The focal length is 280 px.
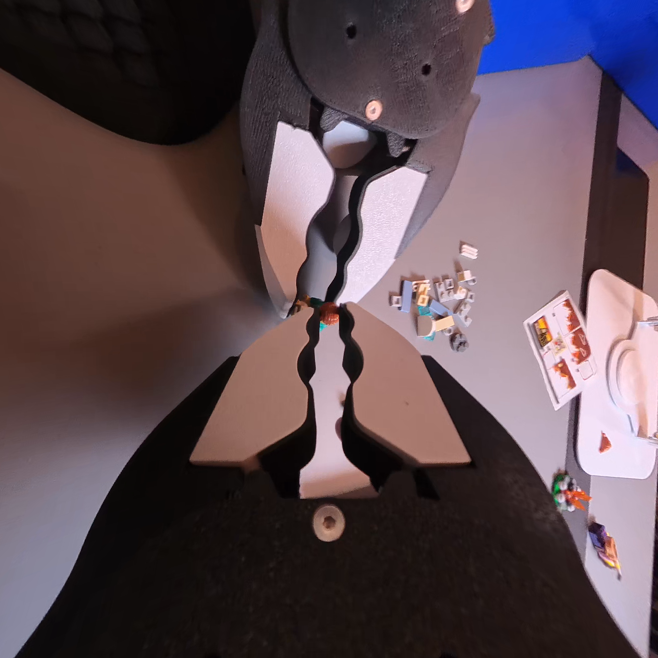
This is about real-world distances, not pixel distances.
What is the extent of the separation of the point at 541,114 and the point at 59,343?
1.504 ft

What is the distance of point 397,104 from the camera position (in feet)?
0.348

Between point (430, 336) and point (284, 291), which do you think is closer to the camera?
point (284, 291)

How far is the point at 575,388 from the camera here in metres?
0.286

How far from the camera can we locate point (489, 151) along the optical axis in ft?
0.855

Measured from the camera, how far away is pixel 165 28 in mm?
141

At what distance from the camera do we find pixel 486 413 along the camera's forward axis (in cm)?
7.5

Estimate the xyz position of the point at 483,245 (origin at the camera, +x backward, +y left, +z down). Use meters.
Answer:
(-0.251, -0.140, -0.076)

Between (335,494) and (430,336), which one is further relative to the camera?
(430,336)

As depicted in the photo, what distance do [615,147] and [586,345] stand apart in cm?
27.4

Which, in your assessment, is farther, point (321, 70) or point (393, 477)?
point (321, 70)

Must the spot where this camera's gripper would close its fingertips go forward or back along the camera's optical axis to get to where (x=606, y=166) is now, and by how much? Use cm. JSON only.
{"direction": "forward", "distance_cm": 19.9}

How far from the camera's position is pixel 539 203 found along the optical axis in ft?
0.937

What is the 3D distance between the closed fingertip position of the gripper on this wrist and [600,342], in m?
0.346

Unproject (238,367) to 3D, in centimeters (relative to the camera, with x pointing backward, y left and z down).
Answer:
(-9.1, 3.0, 1.3)

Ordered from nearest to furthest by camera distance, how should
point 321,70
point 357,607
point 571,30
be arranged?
point 357,607, point 321,70, point 571,30

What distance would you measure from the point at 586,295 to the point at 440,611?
391 millimetres

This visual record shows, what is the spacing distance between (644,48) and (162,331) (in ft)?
1.897

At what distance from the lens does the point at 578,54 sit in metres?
0.306

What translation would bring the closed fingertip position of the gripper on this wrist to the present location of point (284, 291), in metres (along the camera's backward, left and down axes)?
(-0.001, 0.023, -0.011)

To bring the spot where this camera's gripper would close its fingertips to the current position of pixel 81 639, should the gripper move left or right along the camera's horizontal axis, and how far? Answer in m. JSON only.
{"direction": "left", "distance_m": 0.033}

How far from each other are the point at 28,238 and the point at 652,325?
21.99 inches

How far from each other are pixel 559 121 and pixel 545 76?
50 millimetres

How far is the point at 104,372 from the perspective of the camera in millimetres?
139

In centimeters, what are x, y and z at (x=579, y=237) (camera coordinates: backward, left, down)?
(-31.1, -28.3, -10.3)

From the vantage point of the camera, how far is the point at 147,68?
13.6 centimetres

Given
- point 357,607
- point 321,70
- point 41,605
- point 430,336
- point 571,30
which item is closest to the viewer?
point 357,607
